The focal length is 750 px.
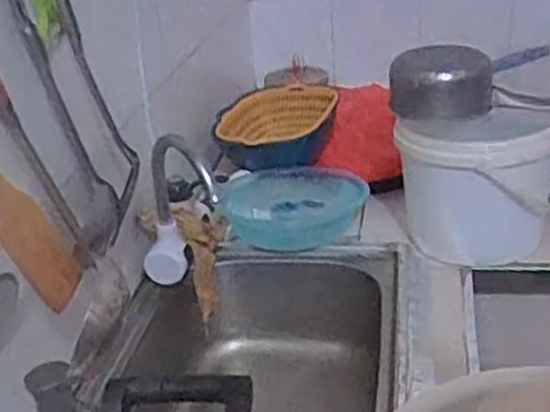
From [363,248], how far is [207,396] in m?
0.619

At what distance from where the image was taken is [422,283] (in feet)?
3.425

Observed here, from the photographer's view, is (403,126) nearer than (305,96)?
Yes

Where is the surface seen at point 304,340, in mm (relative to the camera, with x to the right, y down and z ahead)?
(46, 210, 1171)

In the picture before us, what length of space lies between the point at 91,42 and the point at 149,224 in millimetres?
266

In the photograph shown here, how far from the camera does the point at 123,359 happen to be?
1.182 m

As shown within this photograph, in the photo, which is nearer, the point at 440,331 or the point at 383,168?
the point at 440,331

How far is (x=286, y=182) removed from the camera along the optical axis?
124.3 centimetres

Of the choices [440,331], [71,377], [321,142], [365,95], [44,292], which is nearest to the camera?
[44,292]

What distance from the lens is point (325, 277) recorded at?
113.2cm

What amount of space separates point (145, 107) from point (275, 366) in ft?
1.464

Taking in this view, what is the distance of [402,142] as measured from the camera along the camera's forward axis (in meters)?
1.035

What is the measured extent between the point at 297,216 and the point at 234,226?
0.106 m

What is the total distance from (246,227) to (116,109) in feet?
0.857

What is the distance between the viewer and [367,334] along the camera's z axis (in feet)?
3.738

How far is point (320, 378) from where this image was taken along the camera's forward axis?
3.862 feet

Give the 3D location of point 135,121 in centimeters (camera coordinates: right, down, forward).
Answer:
(-20.2, -12.3, 109.4)

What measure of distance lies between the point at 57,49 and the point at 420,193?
52.9cm

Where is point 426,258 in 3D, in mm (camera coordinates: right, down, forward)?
(224, 77, 1104)

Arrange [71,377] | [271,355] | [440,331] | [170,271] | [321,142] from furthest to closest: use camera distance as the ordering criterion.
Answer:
[321,142], [271,355], [170,271], [440,331], [71,377]

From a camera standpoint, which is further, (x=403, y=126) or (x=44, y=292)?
(x=403, y=126)

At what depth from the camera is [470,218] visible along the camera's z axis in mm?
1064

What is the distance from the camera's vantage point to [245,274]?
1163 mm
